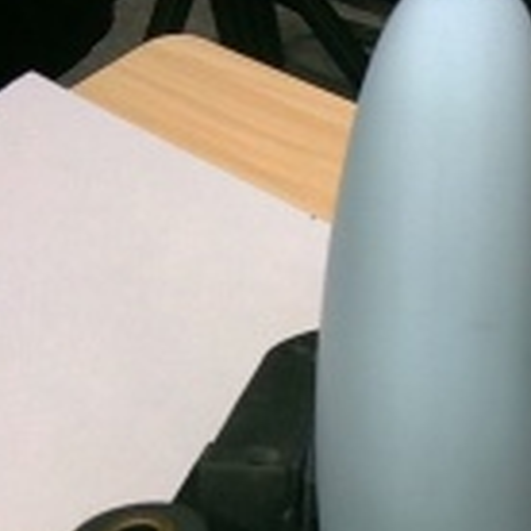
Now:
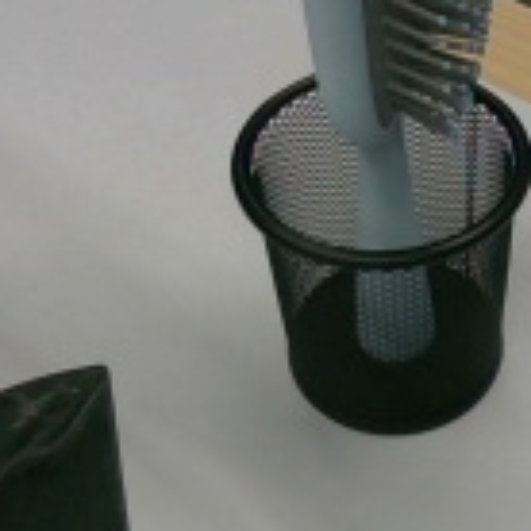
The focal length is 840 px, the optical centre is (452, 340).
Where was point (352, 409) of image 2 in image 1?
out of view
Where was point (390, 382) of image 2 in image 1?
out of view
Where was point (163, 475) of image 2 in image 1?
out of view
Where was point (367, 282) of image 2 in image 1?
out of view
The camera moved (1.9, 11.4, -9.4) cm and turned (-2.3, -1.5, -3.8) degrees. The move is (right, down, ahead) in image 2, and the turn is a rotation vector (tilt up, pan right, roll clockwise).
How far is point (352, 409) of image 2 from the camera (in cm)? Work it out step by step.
In image 1: out of view, so can't triangulate
Depth by eye ≈ 29.7 cm
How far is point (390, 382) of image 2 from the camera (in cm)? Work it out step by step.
In image 1: out of view, so can't triangulate
Depth by eye ≈ 28.1 cm
